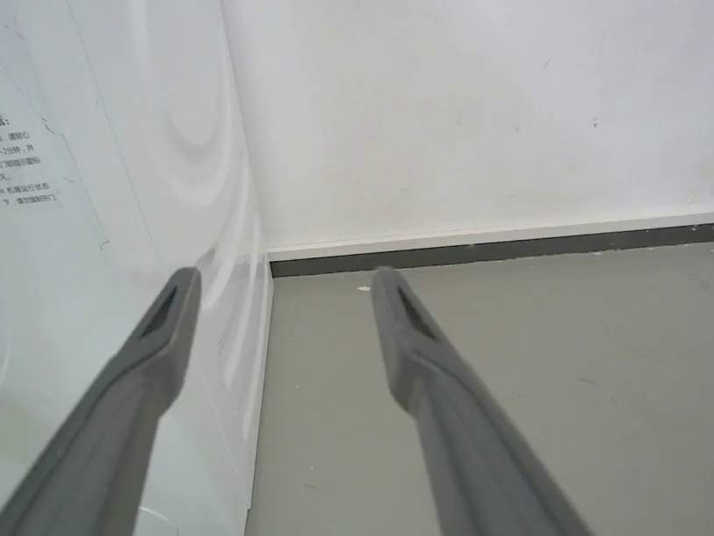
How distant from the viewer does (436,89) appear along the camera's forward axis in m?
0.70

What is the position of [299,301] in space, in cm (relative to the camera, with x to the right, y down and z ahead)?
(-11.2, 6.5, 82.9)

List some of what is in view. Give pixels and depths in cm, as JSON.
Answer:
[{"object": "dark skirting", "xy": [508, 250], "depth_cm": 88.9}, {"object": "washing machine", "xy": [25, 250], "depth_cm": 21.6}]

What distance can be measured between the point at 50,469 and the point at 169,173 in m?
0.31

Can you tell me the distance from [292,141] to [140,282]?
0.52 meters

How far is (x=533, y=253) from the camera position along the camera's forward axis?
899 millimetres

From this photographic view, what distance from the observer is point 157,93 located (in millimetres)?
313

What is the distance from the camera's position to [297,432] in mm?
607

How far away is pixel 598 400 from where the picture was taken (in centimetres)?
64.7

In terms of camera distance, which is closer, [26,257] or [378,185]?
[26,257]

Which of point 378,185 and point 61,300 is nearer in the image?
point 61,300

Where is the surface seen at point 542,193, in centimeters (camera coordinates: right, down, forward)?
(32.3, -13.3, 83.0)

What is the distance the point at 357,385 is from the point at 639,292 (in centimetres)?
51.4

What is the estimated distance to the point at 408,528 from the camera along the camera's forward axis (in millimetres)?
509

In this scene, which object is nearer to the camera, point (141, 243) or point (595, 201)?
point (141, 243)

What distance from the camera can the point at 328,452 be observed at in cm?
58.3

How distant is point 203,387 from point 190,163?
0.20m

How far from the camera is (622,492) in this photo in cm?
54.5
